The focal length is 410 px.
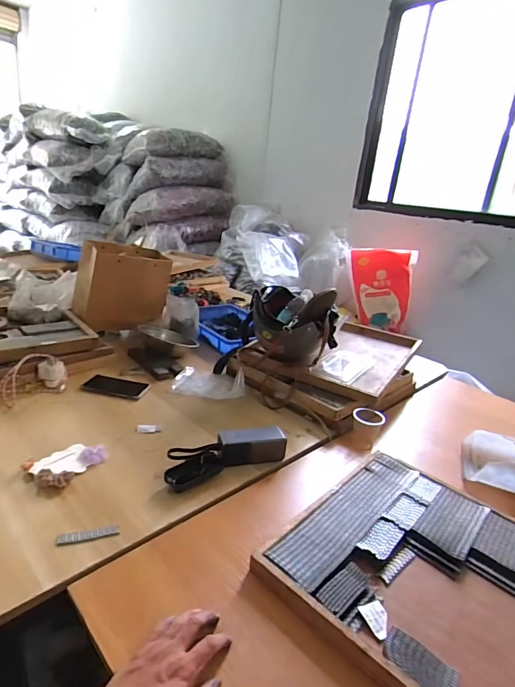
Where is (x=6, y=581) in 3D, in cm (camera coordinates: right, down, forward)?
(-31.8, 30.2, 51.9)

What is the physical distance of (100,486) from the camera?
700 millimetres

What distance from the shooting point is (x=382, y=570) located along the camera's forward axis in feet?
1.942

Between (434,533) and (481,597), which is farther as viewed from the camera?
(434,533)

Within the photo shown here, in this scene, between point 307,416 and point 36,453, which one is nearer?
point 36,453

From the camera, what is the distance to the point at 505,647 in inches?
20.01

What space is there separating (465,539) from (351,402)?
16.03 inches

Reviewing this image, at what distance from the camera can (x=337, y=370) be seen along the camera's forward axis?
1.186 metres

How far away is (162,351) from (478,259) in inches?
88.09

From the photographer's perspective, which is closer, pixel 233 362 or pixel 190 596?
pixel 190 596

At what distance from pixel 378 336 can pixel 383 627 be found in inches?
33.87

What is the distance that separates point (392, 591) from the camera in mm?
562

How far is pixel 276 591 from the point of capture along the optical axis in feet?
1.758

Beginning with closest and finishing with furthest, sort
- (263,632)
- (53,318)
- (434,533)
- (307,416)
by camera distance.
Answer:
(263,632) < (434,533) < (307,416) < (53,318)

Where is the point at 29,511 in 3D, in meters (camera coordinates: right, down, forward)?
(-0.349, 0.258, 0.627)

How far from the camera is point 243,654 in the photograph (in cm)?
47.2

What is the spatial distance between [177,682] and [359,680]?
20.2cm

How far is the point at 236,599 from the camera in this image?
530 mm

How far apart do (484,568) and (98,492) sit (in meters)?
0.613

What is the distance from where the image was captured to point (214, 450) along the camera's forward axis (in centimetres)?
77.9

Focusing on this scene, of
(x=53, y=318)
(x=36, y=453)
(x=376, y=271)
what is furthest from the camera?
(x=376, y=271)

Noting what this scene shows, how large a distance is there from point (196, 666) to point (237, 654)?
60mm

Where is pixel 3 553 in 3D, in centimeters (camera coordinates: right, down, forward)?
(-34.5, 28.5, 55.5)
